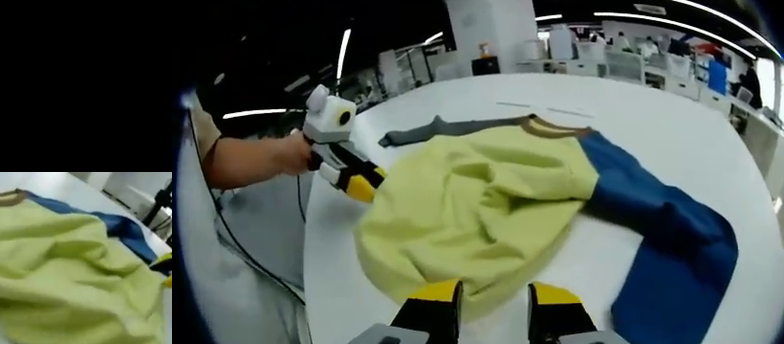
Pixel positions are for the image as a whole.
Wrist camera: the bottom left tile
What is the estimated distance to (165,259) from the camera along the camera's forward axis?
285 millimetres

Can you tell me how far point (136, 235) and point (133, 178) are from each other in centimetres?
472.9

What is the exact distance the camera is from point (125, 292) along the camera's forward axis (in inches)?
8.65

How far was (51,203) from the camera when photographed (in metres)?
0.345

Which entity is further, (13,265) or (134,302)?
(134,302)

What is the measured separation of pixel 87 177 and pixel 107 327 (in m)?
4.290

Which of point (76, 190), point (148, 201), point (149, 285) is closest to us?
point (149, 285)

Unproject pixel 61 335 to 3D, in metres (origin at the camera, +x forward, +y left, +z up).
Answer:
(0.125, 0.017, -0.056)

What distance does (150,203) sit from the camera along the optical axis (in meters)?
1.931

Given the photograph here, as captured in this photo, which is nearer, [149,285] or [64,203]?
[149,285]

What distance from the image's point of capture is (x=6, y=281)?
126 mm

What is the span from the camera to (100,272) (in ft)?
0.755

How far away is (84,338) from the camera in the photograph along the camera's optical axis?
4.79 inches

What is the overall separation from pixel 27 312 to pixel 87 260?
0.392 ft

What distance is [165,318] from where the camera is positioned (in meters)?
0.235

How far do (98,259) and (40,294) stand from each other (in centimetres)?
12.1

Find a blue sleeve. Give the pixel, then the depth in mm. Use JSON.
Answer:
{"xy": [123, 230], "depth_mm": 400}

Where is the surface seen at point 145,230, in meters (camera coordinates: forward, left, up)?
(0.563, -0.192, 0.093)
